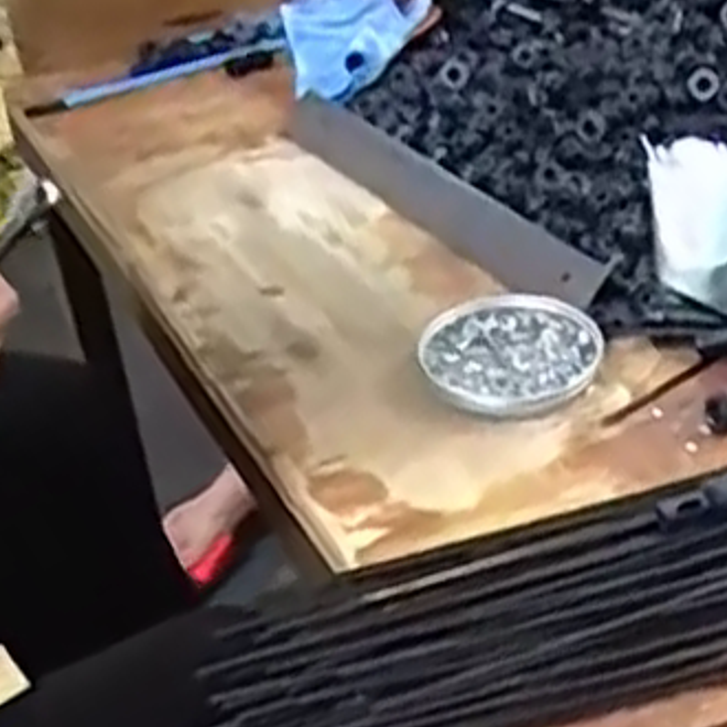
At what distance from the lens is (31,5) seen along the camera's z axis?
39.31 inches

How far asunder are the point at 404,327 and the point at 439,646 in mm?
238

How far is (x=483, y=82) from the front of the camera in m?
0.90

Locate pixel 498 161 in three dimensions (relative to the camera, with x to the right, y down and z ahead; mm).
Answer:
(82, -122, 838)

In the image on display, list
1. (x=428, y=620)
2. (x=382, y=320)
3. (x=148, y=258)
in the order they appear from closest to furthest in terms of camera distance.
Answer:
1. (x=428, y=620)
2. (x=382, y=320)
3. (x=148, y=258)

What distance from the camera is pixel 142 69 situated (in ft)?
3.43

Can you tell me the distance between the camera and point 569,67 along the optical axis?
87.9 cm

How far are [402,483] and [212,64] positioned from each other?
1.675ft

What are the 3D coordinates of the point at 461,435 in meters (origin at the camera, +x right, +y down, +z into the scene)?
(0.047, 0.034, 0.658)

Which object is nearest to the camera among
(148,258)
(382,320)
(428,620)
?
(428,620)

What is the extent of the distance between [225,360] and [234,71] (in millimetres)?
384

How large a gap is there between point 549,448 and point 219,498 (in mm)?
1102

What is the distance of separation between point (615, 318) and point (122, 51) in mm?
540

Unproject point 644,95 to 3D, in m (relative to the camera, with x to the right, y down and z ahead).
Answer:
(0.171, -0.163, 0.833)

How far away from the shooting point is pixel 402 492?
0.63 m

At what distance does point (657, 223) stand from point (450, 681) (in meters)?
0.32

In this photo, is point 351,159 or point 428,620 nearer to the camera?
point 428,620

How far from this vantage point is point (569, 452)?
24.97 inches

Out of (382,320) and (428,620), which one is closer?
(428,620)

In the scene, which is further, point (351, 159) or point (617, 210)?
point (351, 159)

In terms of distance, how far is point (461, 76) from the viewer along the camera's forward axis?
91.0 centimetres

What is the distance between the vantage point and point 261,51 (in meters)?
1.05

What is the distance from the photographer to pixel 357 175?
86.1 centimetres
